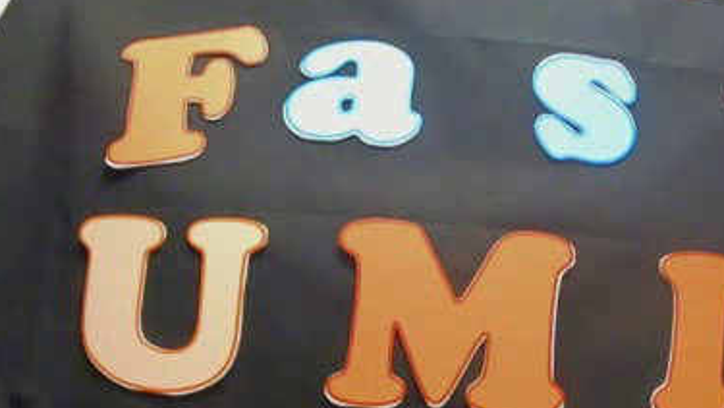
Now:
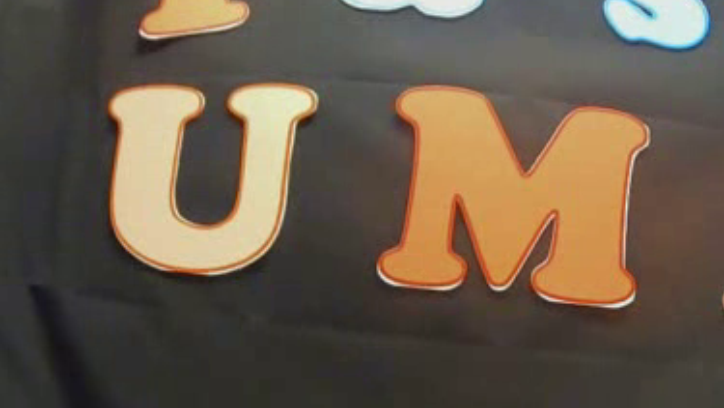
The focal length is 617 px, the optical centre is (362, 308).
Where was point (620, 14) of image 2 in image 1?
[550, 133]
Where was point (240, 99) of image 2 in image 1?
[198, 232]
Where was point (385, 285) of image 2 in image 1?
[332, 404]
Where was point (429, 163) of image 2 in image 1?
[369, 293]
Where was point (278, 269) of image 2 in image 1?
[236, 390]
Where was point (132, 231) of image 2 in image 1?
[102, 353]
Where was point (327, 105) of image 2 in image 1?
[277, 238]
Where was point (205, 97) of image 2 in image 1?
[166, 228]
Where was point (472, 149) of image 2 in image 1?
[408, 279]
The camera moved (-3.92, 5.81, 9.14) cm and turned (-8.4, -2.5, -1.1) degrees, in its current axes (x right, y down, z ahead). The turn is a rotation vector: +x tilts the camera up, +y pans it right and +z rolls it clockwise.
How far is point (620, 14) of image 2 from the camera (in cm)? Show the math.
Same point in image 1: (550, 133)
Lens distortion: too large to triangulate
Depth by eye ≈ 80.0 cm
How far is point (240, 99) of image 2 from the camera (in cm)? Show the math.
Same point in image 1: (198, 232)
Lens distortion: too large to triangulate
Depth by eye ≈ 86.4 cm
